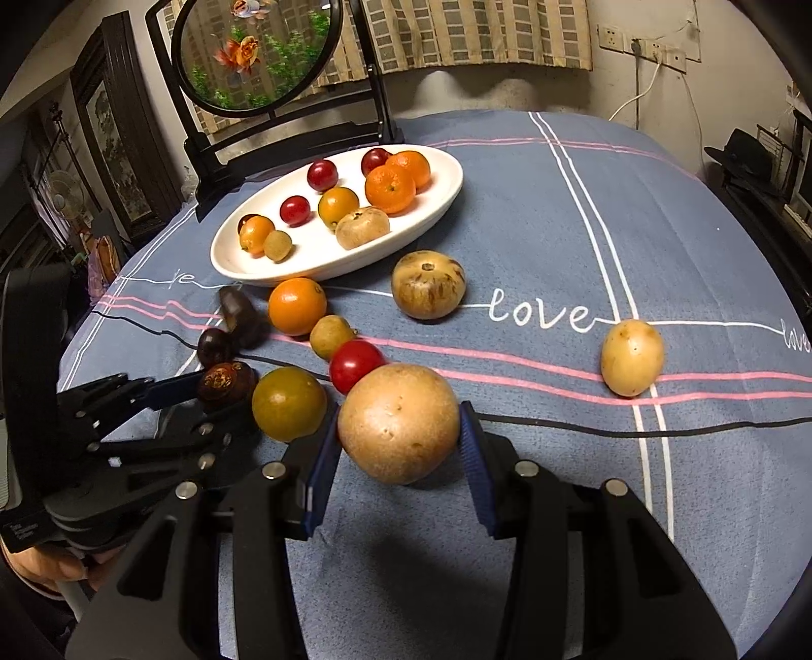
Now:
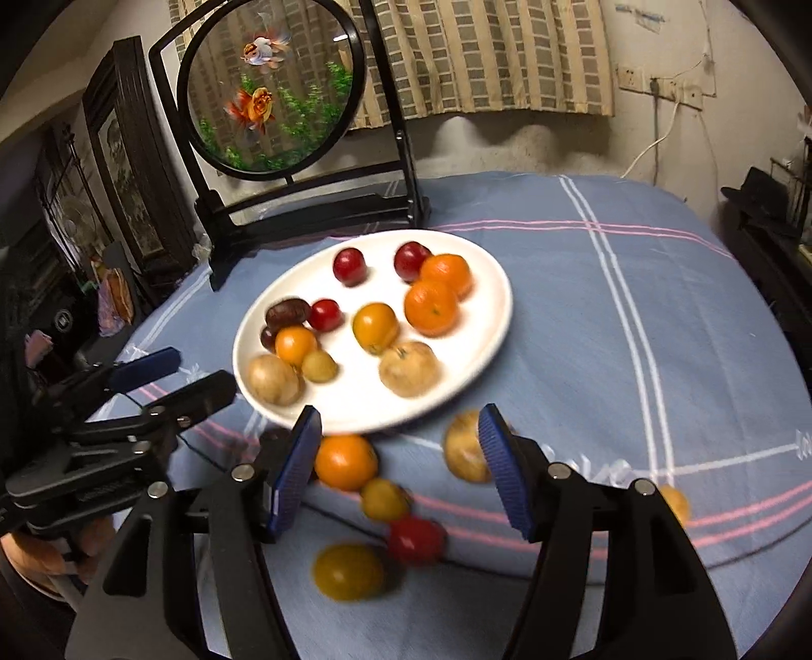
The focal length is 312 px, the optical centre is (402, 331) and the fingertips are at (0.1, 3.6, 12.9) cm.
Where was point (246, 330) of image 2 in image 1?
[224, 230]
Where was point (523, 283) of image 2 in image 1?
[481, 179]
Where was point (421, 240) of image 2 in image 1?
[387, 149]
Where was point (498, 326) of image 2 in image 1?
[448, 194]
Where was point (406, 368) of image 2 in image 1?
[355, 224]
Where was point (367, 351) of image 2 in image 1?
[330, 227]
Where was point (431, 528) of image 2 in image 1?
[373, 348]
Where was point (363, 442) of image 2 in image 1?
[313, 282]
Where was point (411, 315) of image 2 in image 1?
[370, 191]
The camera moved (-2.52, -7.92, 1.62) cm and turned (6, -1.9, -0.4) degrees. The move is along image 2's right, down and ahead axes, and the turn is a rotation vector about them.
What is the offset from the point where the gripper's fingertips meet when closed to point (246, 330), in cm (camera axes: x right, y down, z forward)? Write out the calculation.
Same point in image 1: (224, 230)
Lens distortion: too large to triangulate
Estimated depth ≈ 28.6 cm
Right of the camera ≈ -15.6 cm
Down from the camera ≈ -0.1 cm
Offset = (right, down, depth) − fingertips = (-15.6, -0.1, 28.6) − (0.1, 3.6, 12.9) = (-15.7, -3.7, 15.7) cm
Between the fingers? no
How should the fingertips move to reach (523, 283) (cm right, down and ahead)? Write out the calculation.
Same point in image 1: (481, 179)
Lens distortion: too large to triangulate
Estimated depth ≈ 27.8 cm
Right of the camera ≈ 11.5 cm
Down from the camera ≈ -4.6 cm
Offset = (right, down, depth) − fingertips = (11.5, -4.6, 27.8) − (0.1, 3.6, 12.9) = (11.4, -8.2, 14.9) cm
Between the fingers? no
